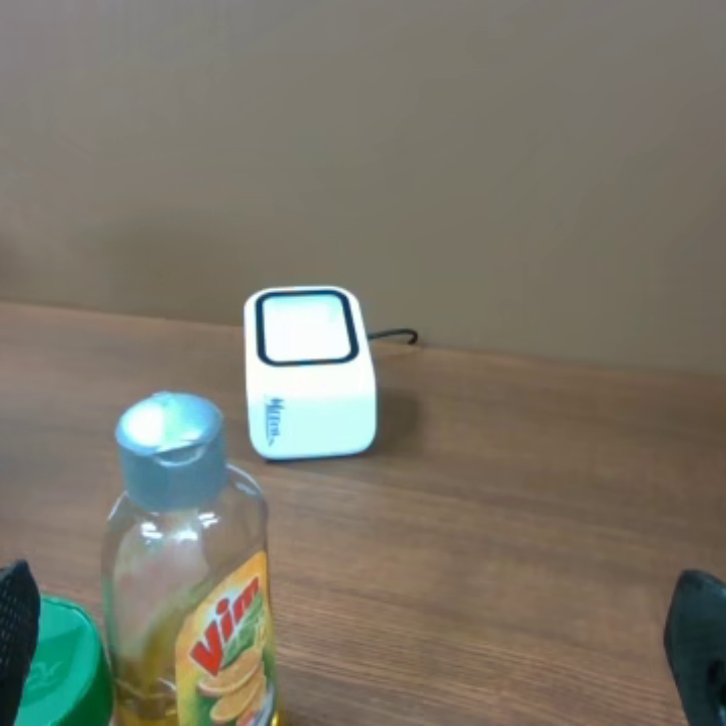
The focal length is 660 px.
If a visual-servo error is the green lid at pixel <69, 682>'s pixel position minus the bottle at pixel <186, 555>'s, does the x part of that error point left or right?
left
Suppose the picture is reflected across a vertical line. Would the green lid then sit to the right or left of the bottle at pixel <186, 555>?
right
